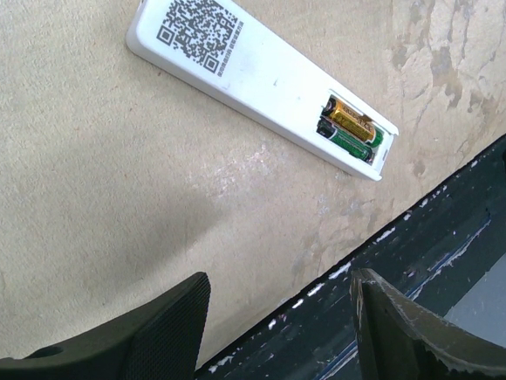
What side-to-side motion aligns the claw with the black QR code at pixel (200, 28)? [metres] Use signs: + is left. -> 0.033
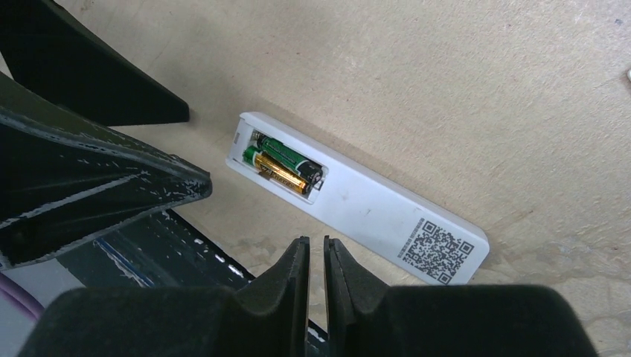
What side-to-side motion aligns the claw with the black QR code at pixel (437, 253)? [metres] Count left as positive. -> -0.059
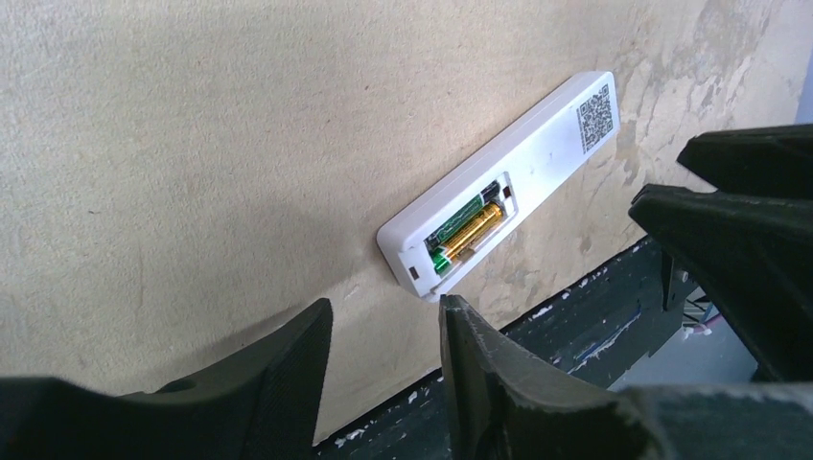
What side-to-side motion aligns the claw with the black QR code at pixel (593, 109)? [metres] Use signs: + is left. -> -0.099
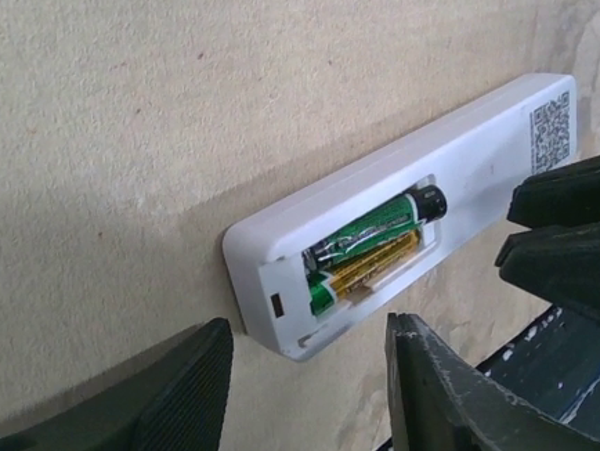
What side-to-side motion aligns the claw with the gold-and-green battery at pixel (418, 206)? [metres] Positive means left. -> -0.027
